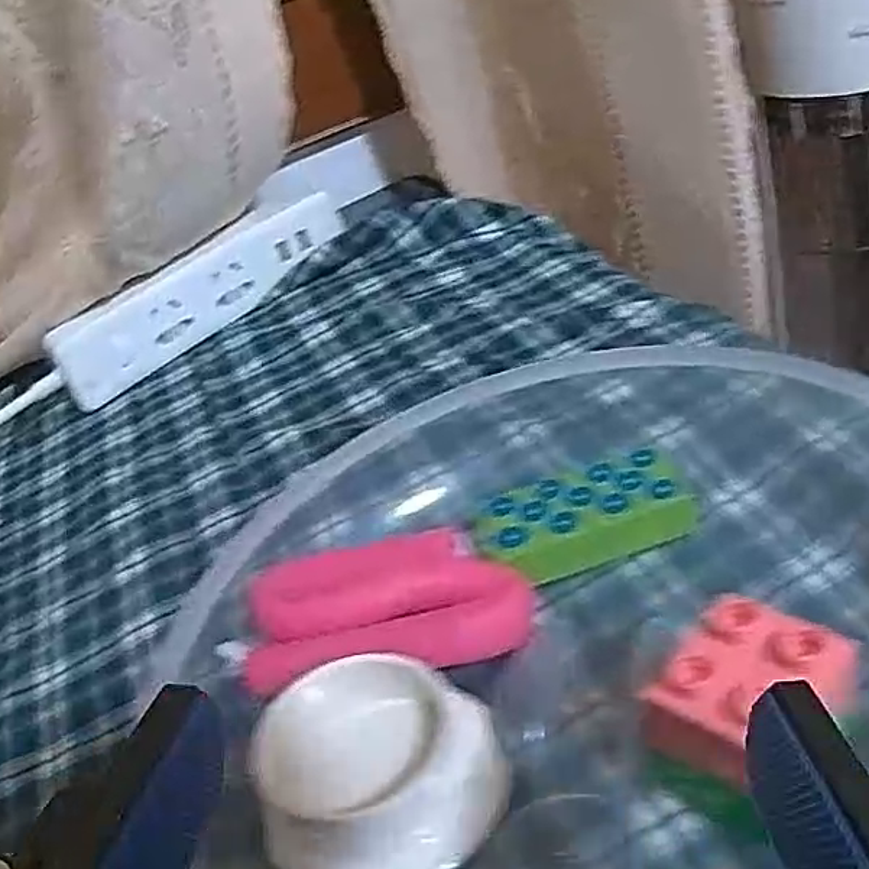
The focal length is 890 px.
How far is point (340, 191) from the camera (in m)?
0.599
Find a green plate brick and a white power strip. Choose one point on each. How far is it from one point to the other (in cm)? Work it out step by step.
Green plate brick: pixel (594, 515), depth ≈ 25.6 cm
White power strip: pixel (208, 287), depth ≈ 47.5 cm
Difference in the image plane ≈ 21.9 cm
Depth difference = 47.5 - 25.6 = 21.9 cm
Straight-line distance = sqrt(difference in the image plane^2 + depth difference^2) = sqrt(21.9^2 + 21.9^2) = 31.0 cm
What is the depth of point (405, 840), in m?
0.185
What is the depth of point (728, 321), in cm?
35.2
